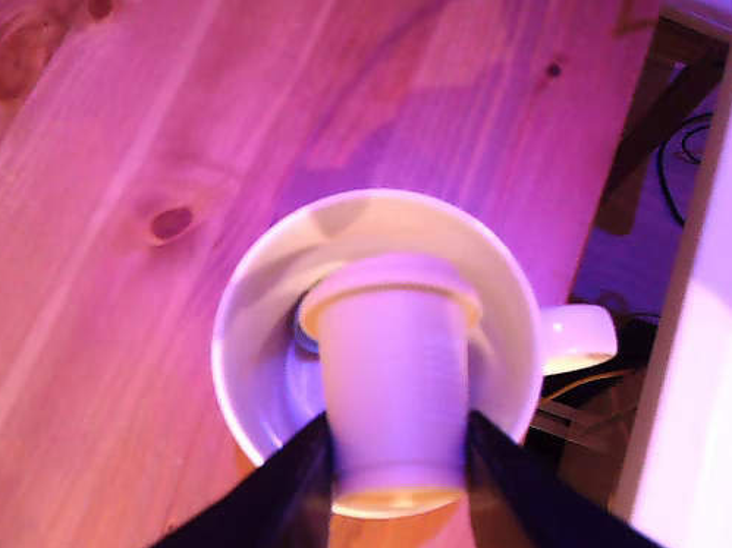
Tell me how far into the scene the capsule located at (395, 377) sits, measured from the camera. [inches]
About 4.5 in.
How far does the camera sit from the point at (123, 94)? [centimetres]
About 26.3 cm.
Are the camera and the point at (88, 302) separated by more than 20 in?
No.
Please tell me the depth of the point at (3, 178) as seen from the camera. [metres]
About 0.253 m.
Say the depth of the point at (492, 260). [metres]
About 0.169 m.
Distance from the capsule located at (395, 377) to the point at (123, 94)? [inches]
About 7.9 in.
